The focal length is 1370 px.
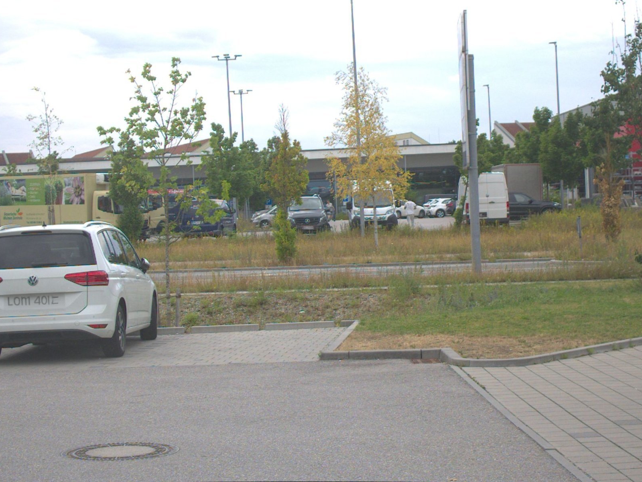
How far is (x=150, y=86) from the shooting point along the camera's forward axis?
80.4 ft

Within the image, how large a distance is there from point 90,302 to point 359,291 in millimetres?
12760

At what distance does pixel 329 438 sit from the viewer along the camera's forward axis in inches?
378

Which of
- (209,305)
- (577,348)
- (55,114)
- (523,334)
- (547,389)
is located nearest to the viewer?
(547,389)

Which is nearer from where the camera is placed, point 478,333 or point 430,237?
point 478,333

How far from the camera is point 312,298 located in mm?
27979

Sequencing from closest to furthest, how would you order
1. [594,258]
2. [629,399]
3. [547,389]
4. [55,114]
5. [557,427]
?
[557,427] < [629,399] < [547,389] < [594,258] < [55,114]

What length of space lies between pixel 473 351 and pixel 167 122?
11.0 m

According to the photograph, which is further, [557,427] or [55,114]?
[55,114]

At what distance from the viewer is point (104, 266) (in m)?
16.0

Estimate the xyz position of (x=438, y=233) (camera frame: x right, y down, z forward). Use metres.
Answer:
(5.02, -0.34, 58.95)

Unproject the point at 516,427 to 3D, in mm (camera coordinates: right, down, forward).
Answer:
(1419, 1345, 9991)

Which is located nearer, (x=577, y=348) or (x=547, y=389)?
(x=547, y=389)

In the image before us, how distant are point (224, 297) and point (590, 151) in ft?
173

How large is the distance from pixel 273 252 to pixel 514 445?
43.0 metres

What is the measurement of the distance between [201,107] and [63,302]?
8.65 meters

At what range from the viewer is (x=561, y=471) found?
8.22m

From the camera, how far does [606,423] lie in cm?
1007

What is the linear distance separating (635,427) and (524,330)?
6.95 m

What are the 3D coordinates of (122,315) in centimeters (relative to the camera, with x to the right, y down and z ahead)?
(-234, 87, 1617)

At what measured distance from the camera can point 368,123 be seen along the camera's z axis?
53.4 metres

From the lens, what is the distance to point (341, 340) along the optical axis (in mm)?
17663

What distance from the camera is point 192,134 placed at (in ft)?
79.5
